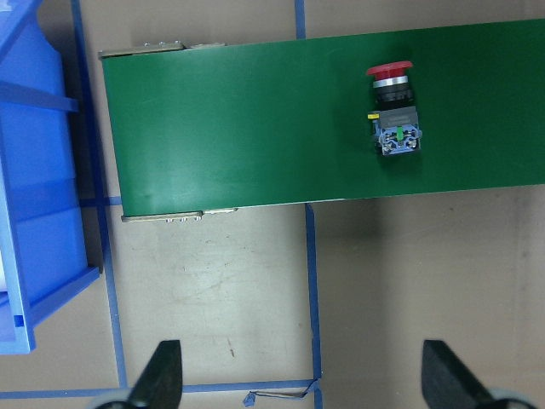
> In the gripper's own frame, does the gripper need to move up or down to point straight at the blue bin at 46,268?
Down
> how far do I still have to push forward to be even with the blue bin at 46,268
21.6 centimeters
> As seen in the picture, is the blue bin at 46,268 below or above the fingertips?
Above
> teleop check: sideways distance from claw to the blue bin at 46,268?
Left by 23.4 centimeters
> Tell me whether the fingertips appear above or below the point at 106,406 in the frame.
Above
